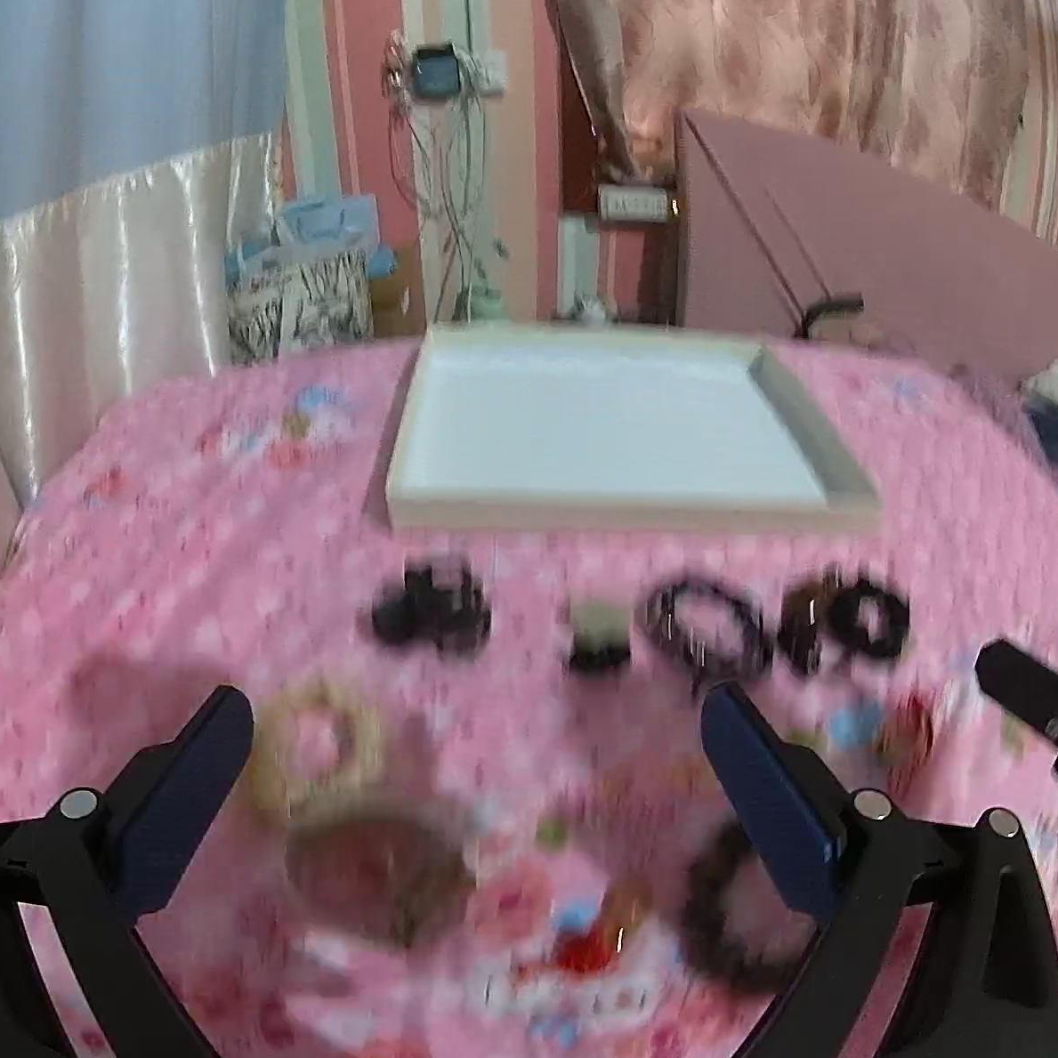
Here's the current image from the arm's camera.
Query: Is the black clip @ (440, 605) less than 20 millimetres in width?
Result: no
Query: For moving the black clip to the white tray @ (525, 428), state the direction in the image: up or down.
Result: up
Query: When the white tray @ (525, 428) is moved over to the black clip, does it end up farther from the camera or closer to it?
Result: closer
